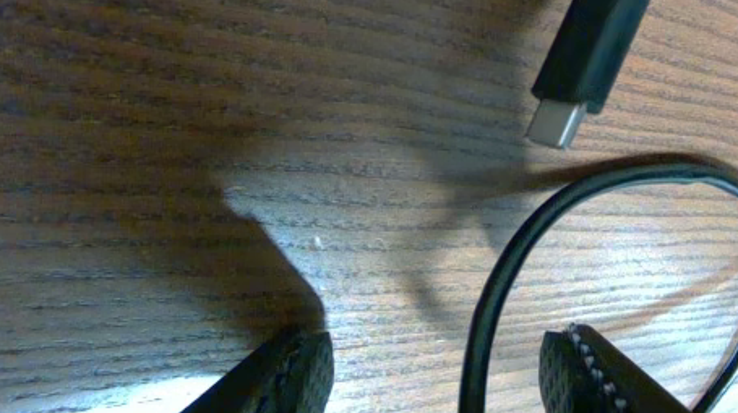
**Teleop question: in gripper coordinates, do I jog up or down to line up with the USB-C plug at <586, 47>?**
up

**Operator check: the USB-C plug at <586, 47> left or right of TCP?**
right

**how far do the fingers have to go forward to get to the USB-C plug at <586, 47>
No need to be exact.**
~0.01 metres

